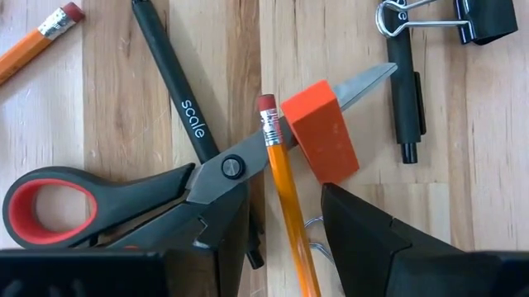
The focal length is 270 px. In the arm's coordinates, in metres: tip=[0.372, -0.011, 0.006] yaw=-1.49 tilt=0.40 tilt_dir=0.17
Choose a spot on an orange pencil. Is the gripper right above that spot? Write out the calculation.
Orange pencil: pixel (284, 186)
Spot straight below the gripper: (291, 197)
Offset right in the picture ≈ -0.003 m
Offset up in the picture ≈ 0.005 m
Picture right, in the arm's axes = (cos(yaw), sin(yaw)) = (cos(-1.49), sin(-1.49)) = (0.081, -0.997)
Picture up, in the arm's axes = (-sin(yaw), cos(yaw)) = (0.997, 0.081)
Move = offset right × picture right + offset up × picture up = -0.003 × (0.081, -0.997) + 0.005 × (0.997, 0.081) = (0.005, 0.003) m
Target = tip + move = (0.372, -0.011) + (0.005, 0.003) = (0.377, -0.008) m
Length of the move = √(0.005² + 0.003²) = 0.006 m
Lined up (within 0.02 m)? 0.006 < 0.02, so yes
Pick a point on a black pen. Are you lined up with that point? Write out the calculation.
Black pen: pixel (178, 91)
Spot straight below the gripper: (291, 197)
Offset right in the picture ≈ -0.050 m
Offset up in the picture ≈ 0.047 m
Picture right, in the arm's axes = (cos(yaw), sin(yaw)) = (cos(-1.49), sin(-1.49)) = (0.081, -0.997)
Picture up, in the arm's axes = (-sin(yaw), cos(yaw)) = (0.997, 0.081)
Move = offset right × picture right + offset up × picture up = -0.050 × (0.081, -0.997) + 0.047 × (0.997, 0.081) = (0.043, 0.054) m
Target = tip + move = (0.372, -0.011) + (0.043, 0.054) = (0.415, 0.043) m
Length of the move = √(0.043² + 0.054²) = 0.069 m
Lined up (within 0.02 m)? 0.069 ≥ 0.02, so no
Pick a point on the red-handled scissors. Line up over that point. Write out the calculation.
Red-handled scissors: pixel (124, 194)
Spot straight below the gripper: (291, 197)
Offset right in the picture ≈ -0.074 m
Offset up in the picture ≈ 0.001 m
Picture right, in the arm's axes = (cos(yaw), sin(yaw)) = (cos(-1.49), sin(-1.49)) = (0.081, -0.997)
Picture up, in the arm's axes = (-sin(yaw), cos(yaw)) = (0.997, 0.081)
Move = offset right × picture right + offset up × picture up = -0.074 × (0.081, -0.997) + 0.001 × (0.997, 0.081) = (-0.005, 0.074) m
Target = tip + move = (0.372, -0.011) + (-0.005, 0.074) = (0.367, 0.063) m
Length of the move = √((-0.005)² + 0.074²) = 0.074 m
Lined up before the move (within 0.02 m)? 0.074 ≥ 0.02, so no
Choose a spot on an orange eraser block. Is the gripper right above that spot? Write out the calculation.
Orange eraser block: pixel (321, 131)
Spot straight below the gripper: (291, 197)
Offset right in the picture ≈ 0.011 m
Offset up in the picture ≈ 0.027 m
Picture right, in the arm's axes = (cos(yaw), sin(yaw)) = (cos(-1.49), sin(-1.49)) = (0.081, -0.997)
Picture up, in the arm's axes = (-sin(yaw), cos(yaw)) = (0.997, 0.081)
Move = offset right × picture right + offset up × picture up = 0.011 × (0.081, -0.997) + 0.027 × (0.997, 0.081) = (0.028, -0.009) m
Target = tip + move = (0.372, -0.011) + (0.028, -0.009) = (0.400, -0.020) m
Length of the move = √(0.028² + (-0.009)²) = 0.029 m
Lined up (within 0.02 m)? 0.029 ≥ 0.02, so no
